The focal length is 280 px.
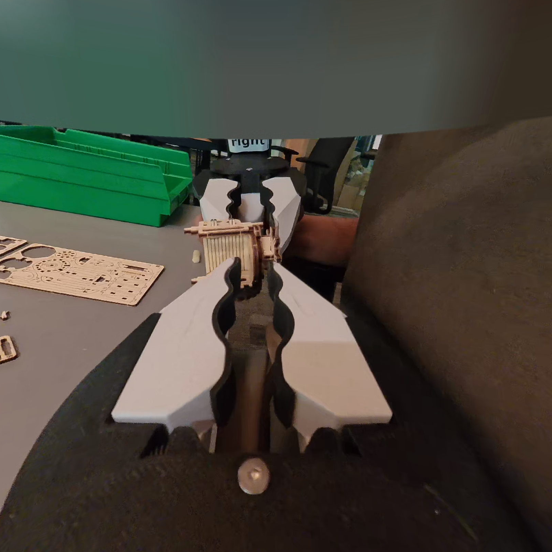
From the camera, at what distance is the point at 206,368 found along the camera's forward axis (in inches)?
2.88

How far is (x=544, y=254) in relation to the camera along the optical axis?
0.116 meters

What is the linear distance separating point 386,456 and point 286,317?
0.052 m

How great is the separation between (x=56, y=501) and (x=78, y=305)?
26.2 cm

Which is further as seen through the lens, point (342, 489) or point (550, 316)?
point (550, 316)

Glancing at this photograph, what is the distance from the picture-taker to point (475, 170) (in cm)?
15.5

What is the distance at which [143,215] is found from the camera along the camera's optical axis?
0.452 meters

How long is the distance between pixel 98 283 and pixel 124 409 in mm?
283

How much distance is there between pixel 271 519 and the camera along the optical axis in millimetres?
43

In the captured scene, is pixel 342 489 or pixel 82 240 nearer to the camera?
pixel 342 489

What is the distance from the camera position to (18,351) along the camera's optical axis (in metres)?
0.199

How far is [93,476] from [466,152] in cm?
21.1

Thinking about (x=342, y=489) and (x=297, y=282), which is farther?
(x=297, y=282)

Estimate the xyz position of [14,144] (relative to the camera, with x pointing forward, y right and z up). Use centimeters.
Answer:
(38.0, -37.6, 18.7)

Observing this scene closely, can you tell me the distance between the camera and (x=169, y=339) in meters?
0.081

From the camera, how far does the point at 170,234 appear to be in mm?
452

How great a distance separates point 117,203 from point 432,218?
448mm

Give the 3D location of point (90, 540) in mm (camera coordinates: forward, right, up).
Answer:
(39, -29, -41)

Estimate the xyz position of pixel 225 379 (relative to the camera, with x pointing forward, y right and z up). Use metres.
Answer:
(0.071, -0.014, -0.027)

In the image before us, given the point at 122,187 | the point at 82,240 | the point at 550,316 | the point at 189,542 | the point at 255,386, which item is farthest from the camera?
the point at 122,187

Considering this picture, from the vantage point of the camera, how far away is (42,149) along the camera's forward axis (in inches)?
15.23

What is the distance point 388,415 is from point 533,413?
0.242ft

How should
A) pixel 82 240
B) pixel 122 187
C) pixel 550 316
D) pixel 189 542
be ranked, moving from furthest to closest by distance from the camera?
pixel 122 187, pixel 82 240, pixel 550 316, pixel 189 542
